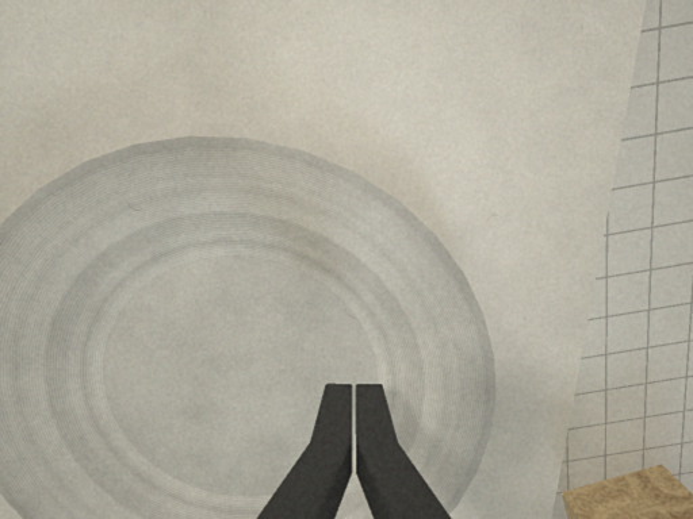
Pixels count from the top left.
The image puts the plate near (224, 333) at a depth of 151 millimetres.
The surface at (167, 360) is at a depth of 154 millimetres.
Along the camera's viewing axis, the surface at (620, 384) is 168 millimetres out.
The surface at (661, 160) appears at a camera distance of 143 millimetres.
